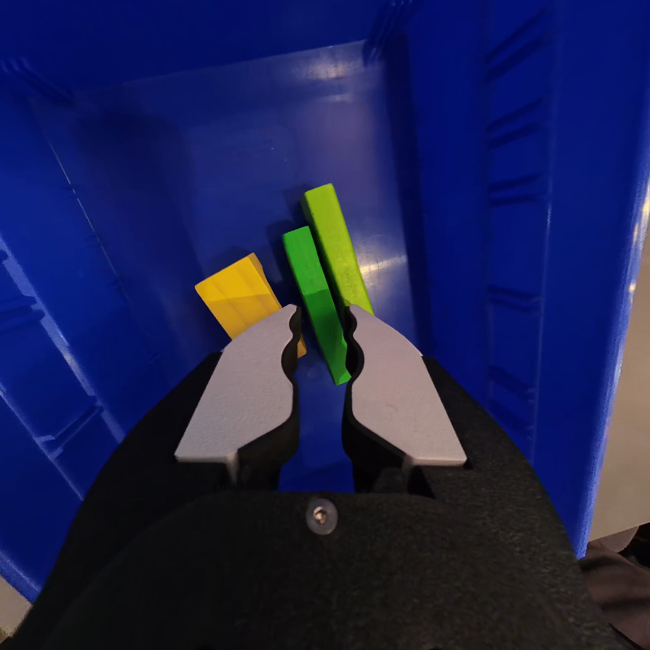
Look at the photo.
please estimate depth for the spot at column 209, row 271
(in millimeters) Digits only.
159
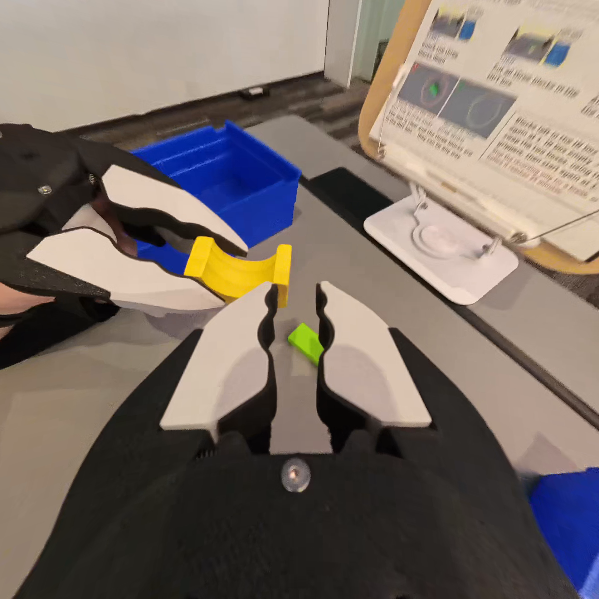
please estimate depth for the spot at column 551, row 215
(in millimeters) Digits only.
240
